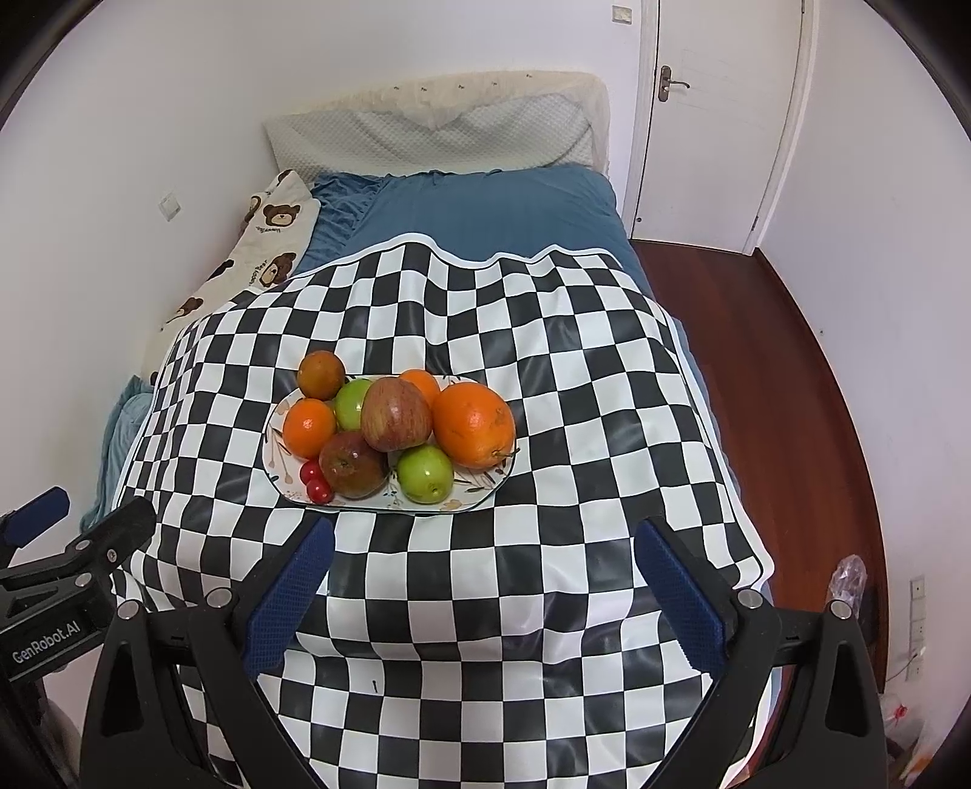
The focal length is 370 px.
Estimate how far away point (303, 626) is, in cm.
28.4
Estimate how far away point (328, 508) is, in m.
0.353
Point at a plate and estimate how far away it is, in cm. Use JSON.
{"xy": [473, 486], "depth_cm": 36.5}
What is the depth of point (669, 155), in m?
1.562
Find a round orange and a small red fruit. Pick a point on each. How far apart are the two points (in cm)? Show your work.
Round orange: pixel (473, 423), depth ≈ 33.8 cm
Small red fruit: pixel (318, 491), depth ≈ 33.1 cm
Offset across the image ≈ 16.5 cm
Depth offset = 33.8 - 33.1 = 0.7 cm
Straight-line distance = √(offset across the image² + depth offset²) = √(16.5² + 0.7²) = 16.5 cm
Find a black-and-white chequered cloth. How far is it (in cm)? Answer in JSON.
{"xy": [493, 645], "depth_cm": 29.1}
